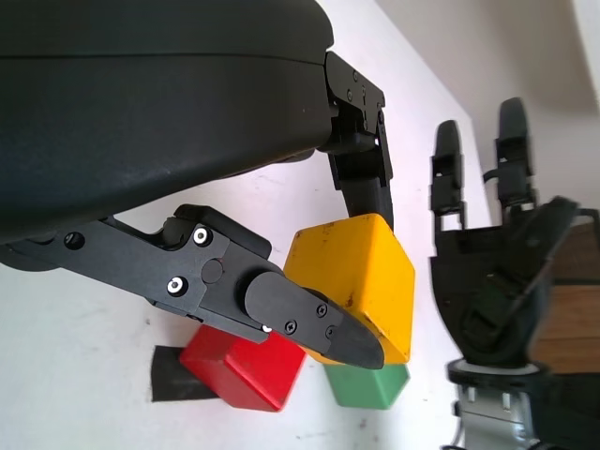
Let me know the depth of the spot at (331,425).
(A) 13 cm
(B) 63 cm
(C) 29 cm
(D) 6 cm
C
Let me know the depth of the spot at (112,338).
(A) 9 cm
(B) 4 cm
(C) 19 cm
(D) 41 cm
C
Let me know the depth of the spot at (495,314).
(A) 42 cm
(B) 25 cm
B
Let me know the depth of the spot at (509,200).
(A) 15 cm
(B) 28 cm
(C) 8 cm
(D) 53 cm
B
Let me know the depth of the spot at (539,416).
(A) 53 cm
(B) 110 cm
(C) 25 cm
C
